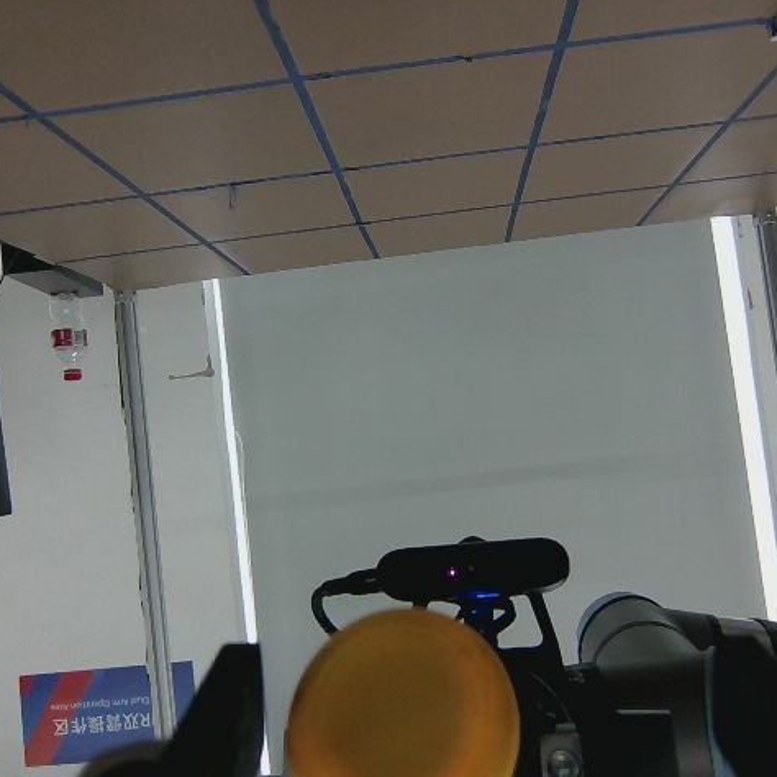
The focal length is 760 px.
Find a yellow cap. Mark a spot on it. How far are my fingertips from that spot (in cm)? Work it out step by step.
Where the fingertips would meet: pixel (485, 663), depth ≈ 16.0 cm
Yellow cap: pixel (408, 695), depth ≈ 12.8 cm
Ahead = object depth − fingertip depth = 12.8 − 16.0 = -3.2 cm
Right of the fingertips ≈ -1.5 cm
Down from the fingertips ≈ -0.7 cm
Straight-line distance = √(ahead² + right² + down²) = √((-3.2)² + (-1.5)² + (-0.7)²) = 3.6 cm
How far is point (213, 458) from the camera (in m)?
2.605
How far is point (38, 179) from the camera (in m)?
0.833
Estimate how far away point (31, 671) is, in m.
2.558
